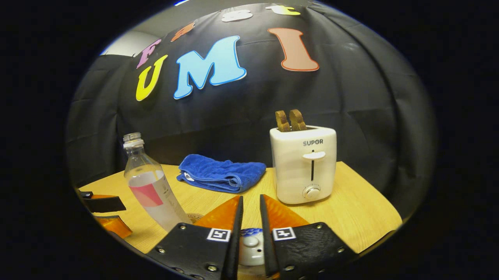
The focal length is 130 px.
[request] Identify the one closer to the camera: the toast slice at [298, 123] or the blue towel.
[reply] toast slice
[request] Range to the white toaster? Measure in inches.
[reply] 7.5
